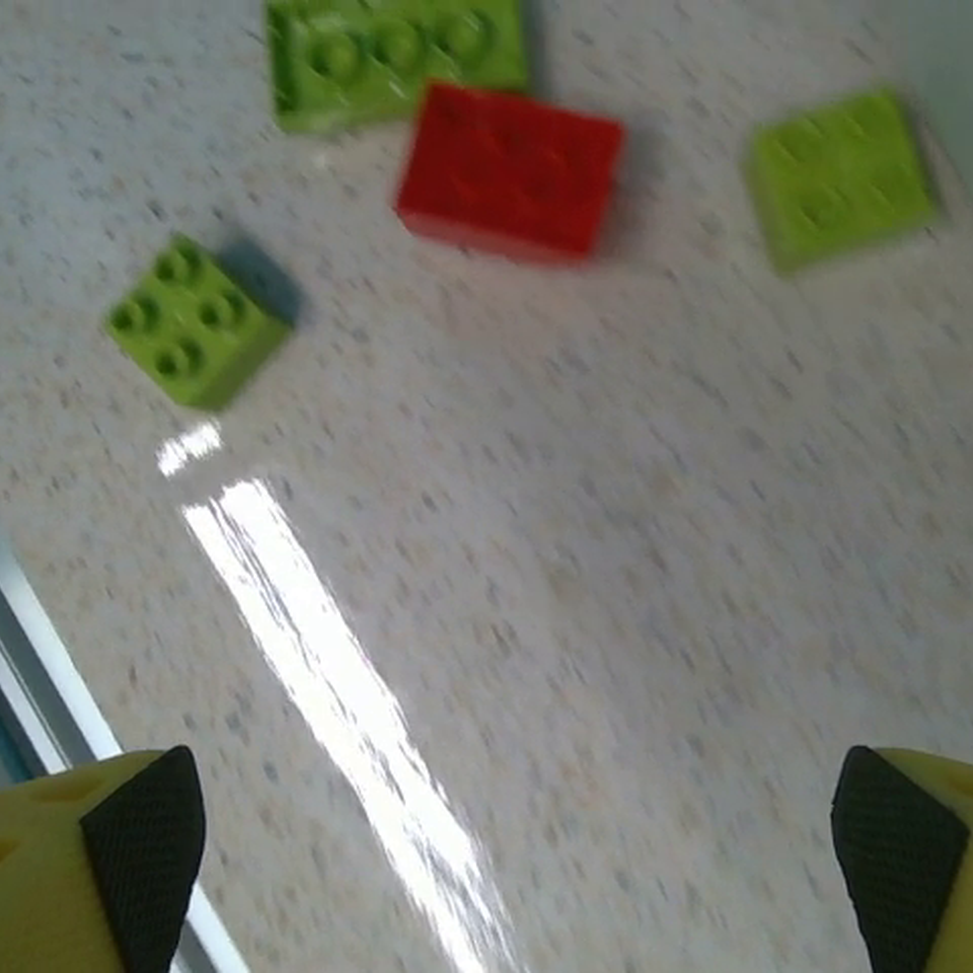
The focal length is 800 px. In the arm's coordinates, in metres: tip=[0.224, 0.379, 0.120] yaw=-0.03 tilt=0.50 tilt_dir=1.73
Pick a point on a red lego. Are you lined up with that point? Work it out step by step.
Red lego: at (509, 173)
Spot straight below the gripper: (560, 644)
Error right in the image: about -0.008 m
Error up in the image: about 0.111 m
Image right, in the arm's axes = (cos(yaw), sin(yaw)) = (cos(-0.03), sin(-0.03)) = (1.000, -0.030)
Image up, in the arm's axes = (-sin(yaw), cos(yaw)) = (0.030, 1.000)
Move = error right * image right + error up * image up = -0.008 * (1.000, -0.030) + 0.111 * (0.030, 1.000) = (-0.005, 0.111) m
Target = tip + move = (0.224, 0.379) + (-0.005, 0.111) = (0.219, 0.490) m
Length of the move = sqrt((-0.005)^2 + 0.111^2) = 0.111 m
Lined up (within 0.02 m)? 0.111 >= 0.02, so no
